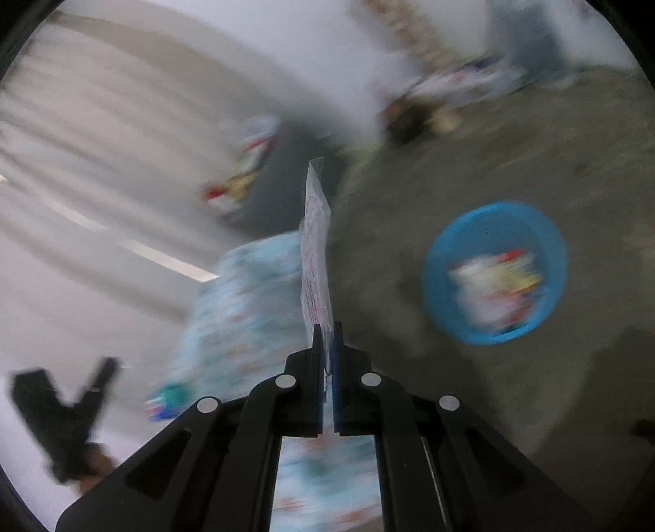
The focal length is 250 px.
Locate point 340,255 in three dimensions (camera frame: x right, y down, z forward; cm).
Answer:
(6.4, -6.2, 104.1)

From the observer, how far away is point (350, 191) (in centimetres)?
116.0

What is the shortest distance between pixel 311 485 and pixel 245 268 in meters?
0.439

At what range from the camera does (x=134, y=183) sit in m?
0.909

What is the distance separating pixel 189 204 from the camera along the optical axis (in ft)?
3.584

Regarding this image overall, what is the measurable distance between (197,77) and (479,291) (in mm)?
1553

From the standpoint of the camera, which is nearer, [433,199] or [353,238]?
[433,199]

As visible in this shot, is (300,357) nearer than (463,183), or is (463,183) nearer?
(300,357)

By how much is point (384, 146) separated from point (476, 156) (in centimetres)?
51.0

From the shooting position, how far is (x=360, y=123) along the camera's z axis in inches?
41.76

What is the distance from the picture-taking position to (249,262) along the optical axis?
572mm

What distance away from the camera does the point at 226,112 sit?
1.098 meters

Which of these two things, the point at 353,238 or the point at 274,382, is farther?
the point at 353,238

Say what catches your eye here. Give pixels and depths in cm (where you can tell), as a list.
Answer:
- blue basin (434, 266): 46.1 cm
- concrete floor (532, 143)

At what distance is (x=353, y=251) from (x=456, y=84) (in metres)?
0.845

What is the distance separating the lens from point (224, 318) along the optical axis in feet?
1.380

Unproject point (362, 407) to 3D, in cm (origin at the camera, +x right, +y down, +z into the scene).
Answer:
(1.2, 4.3, 7.2)

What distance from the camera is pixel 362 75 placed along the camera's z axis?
0.963 m
